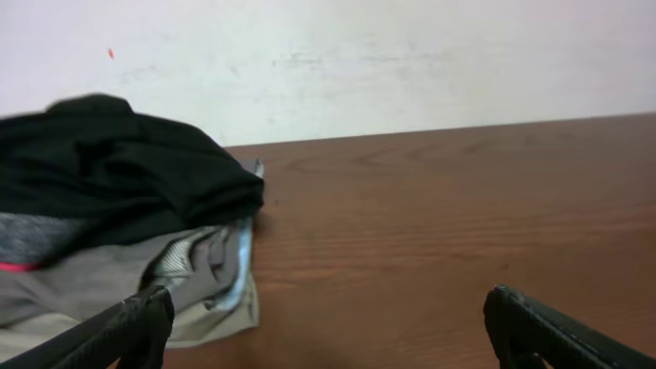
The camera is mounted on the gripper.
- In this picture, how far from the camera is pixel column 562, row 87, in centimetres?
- 67.7 cm.
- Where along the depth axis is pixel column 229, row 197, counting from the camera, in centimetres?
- 28.9 cm.
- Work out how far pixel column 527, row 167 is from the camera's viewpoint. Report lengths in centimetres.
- 52.8 cm.
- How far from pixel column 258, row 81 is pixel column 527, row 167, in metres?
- 0.459 m.
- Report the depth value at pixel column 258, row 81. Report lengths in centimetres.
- 55.7 cm.
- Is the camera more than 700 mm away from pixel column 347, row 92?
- No.
